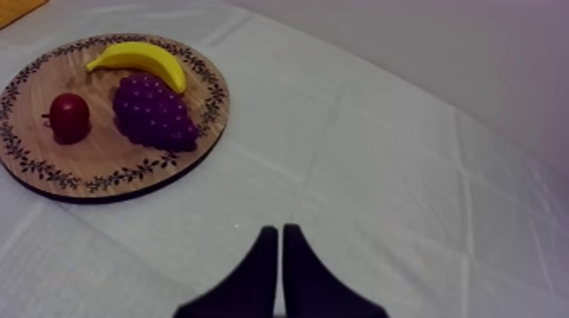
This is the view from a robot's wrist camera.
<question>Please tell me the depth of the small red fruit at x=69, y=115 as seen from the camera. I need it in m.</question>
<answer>0.270 metres</answer>
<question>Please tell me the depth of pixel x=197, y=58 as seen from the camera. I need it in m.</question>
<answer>0.433 metres</answer>
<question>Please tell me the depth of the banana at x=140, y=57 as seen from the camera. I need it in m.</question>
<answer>0.383 metres</answer>
